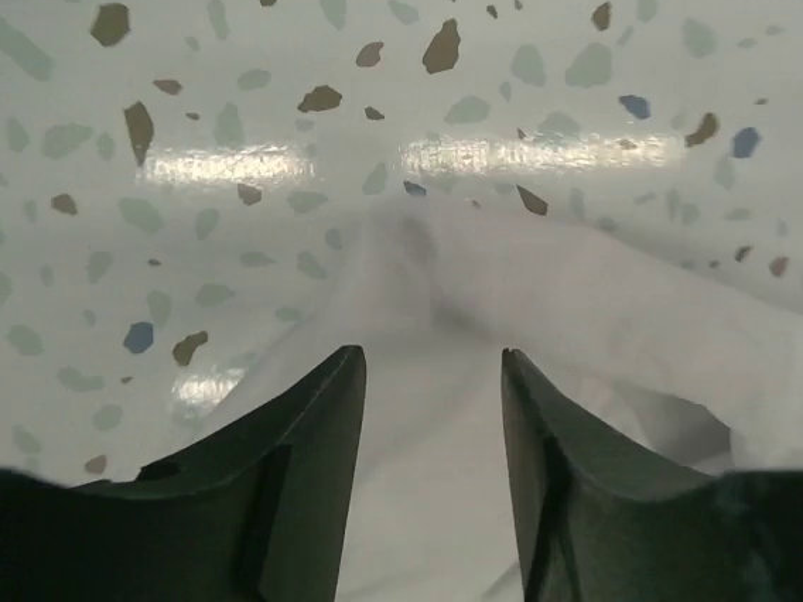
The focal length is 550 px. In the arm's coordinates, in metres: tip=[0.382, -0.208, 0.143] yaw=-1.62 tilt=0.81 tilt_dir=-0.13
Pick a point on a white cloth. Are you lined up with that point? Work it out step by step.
White cloth: pixel (444, 283)
Going straight down, the gripper lands at: (420, 313)
Offset right in the picture ≈ 0.010 m
Offset up in the picture ≈ 0.014 m
Picture right, in the arm's axes = (cos(yaw), sin(yaw)) = (cos(-1.62), sin(-1.62)) = (-0.049, -0.999)
Picture up, in the arm's axes = (-sin(yaw), cos(yaw)) = (0.999, -0.049)
Move = offset right × picture right + offset up × picture up = 0.010 × (-0.049, -0.999) + 0.014 × (0.999, -0.049) = (0.013, -0.011) m
Target = tip + move = (0.382, -0.208) + (0.013, -0.011) = (0.395, -0.219) m
Length of the move = √(0.013² + (-0.011)²) = 0.017 m
Lined up (within 0.02 m)? 0.017 < 0.02, so yes
